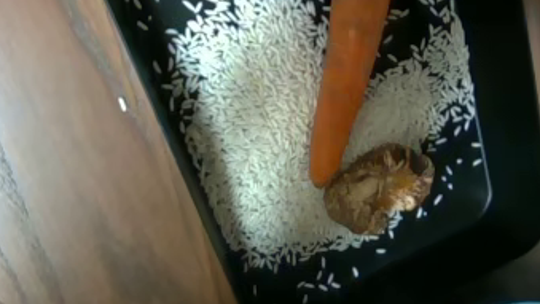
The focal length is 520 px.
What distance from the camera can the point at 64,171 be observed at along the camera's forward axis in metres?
0.251

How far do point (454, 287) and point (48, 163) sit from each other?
0.769 feet

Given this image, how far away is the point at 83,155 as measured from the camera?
25.2 centimetres

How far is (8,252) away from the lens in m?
0.250

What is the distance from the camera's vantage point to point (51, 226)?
0.254 meters

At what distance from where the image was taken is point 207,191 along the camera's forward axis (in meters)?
0.270

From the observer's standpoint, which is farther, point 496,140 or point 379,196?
point 496,140

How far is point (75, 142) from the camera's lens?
25.0cm

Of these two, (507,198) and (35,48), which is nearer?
(35,48)

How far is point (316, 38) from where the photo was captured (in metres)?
0.271

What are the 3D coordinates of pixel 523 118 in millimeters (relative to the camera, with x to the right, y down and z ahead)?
(141, -18, 289)

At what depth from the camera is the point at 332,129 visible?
0.873 feet

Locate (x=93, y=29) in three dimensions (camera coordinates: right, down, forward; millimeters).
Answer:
(-80, -55, 242)

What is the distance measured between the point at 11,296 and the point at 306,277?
15.8 cm

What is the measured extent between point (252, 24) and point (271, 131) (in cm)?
5.4

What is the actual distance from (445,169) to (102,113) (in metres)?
0.198

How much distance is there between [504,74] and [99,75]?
213mm

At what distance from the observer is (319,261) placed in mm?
299

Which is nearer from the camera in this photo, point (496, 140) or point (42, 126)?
point (42, 126)

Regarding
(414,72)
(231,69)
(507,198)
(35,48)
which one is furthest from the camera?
(507,198)

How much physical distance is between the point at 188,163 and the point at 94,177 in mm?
46

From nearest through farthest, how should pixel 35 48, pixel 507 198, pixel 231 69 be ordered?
pixel 35 48 → pixel 231 69 → pixel 507 198

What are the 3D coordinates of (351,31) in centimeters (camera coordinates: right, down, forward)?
(3.8, -5.7, 25.1)
